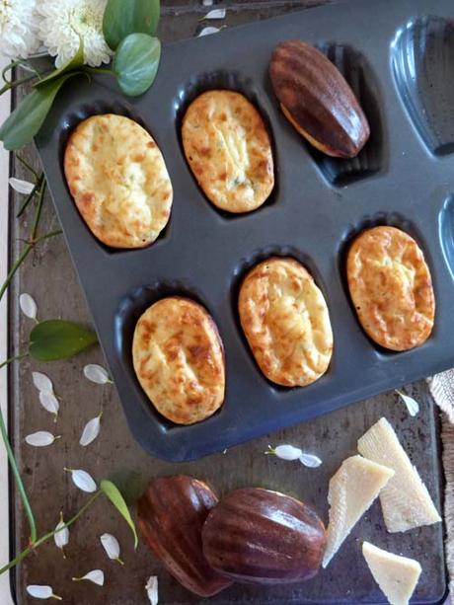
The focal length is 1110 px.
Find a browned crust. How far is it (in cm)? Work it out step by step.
Location: (117, 181)
Edge pixels: (93, 115), (143, 247)
Size in pixels = √((143 - 93)² + (247 - 115)²) = 141 px
Physical size ≈ 7.2 cm
Depth = focal length × physical size / size in pixels = 1110 × 7.2 / 141 = 56.7 cm
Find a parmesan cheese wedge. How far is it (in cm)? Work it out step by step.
Location: (403, 484)
Edge pixels: (374, 424), (417, 526)
Size in pixels = √((417 - 374)² + (526 - 424)²) = 111 px
Physical size ≈ 6.1 cm
Depth = focal length × physical size / size in pixels = 1110 × 6.1 / 111 = 61.0 cm
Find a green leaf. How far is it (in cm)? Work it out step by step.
Location: (118, 504)
Edge pixels: (104, 479), (136, 547)
Size in pixels = √((136 - 104)² + (547 - 479)²) = 75 px
Physical size ≈ 3.9 cm
Depth = focal length × physical size / size in pixels = 1110 × 3.9 / 75 = 57.7 cm
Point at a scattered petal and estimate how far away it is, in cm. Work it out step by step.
Location: (61, 534)
Edge pixels: (61, 512), (63, 556)
Size in pixels = √((63 - 61)² + (556 - 512)²) = 44 px
Physical size ≈ 2.4 cm
Depth = focal length × physical size / size in pixels = 1110 × 2.4 / 44 = 60.5 cm
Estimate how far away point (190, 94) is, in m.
0.579
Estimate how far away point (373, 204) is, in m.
0.571
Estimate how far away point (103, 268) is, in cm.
56.3
